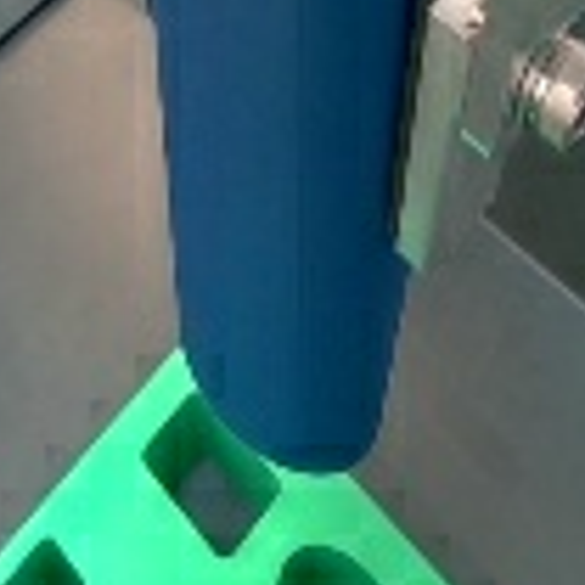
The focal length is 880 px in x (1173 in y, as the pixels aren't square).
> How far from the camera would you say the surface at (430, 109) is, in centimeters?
around 12.1 cm
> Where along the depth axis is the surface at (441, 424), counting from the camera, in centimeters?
around 43.2 cm
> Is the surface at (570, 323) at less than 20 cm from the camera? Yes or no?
no
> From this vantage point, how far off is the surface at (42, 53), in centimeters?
around 54.4 cm
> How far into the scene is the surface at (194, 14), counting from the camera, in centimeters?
around 12.4 cm
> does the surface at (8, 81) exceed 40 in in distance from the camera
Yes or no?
no
